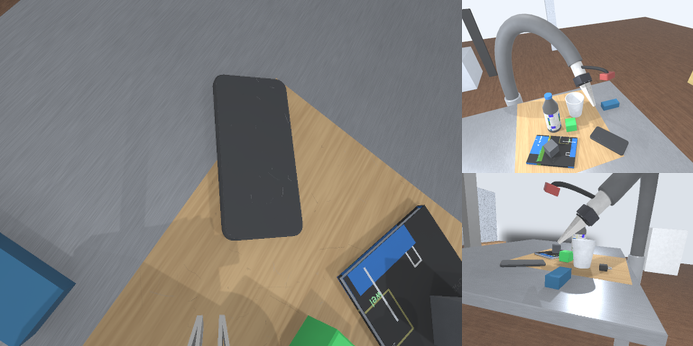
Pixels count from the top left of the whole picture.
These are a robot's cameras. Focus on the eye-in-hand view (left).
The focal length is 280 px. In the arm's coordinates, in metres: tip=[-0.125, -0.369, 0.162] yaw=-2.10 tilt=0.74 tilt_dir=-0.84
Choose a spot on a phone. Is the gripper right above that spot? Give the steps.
Phone: at (255, 159)
Going straight down, the gripper lands at: (188, 289)
Error right in the picture ≈ 0.056 m
Error up in the picture ≈ 0.106 m
Picture right, in the arm's axes = (cos(yaw), sin(yaw)) = (cos(-2.10), sin(-2.10)) = (-0.505, -0.863)
Picture up, in the arm's axes = (-sin(yaw), cos(yaw)) = (0.863, -0.505)
Move = error right · picture right + error up · picture up = 0.056 · (-0.505, -0.863) + 0.106 · (0.863, -0.505) = (0.063, -0.102) m
Target = tip + move = (-0.125, -0.369) + (0.063, -0.102) = (-0.062, -0.471) m
Length of the move = √(0.063² + (-0.102)²) = 0.120 m
Lined up (within 0.02 m)? 0.120 ≥ 0.02, so no
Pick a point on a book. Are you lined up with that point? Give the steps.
Book: at (404, 280)
Going straight down, the gripper lands at: (188, 289)
Error right in the picture ≈ 0.199 m
Error up in the picture ≈ -0.002 m
Picture right, in the arm's axes = (cos(yaw), sin(yaw)) = (cos(-2.10), sin(-2.10)) = (-0.505, -0.863)
Picture up, in the arm's axes = (-sin(yaw), cos(yaw)) = (0.863, -0.505)
Move = error right · picture right + error up · picture up = 0.199 · (-0.505, -0.863) + (-0.002) · (0.863, -0.505) = (-0.102, -0.171) m
Target = tip + move = (-0.125, -0.369) + (-0.102, -0.171) = (-0.227, -0.540) m
Length of the move = √((-0.102)² + (-0.171)²) = 0.199 m
Lined up (within 0.02 m)? 0.199 ≥ 0.02, so no
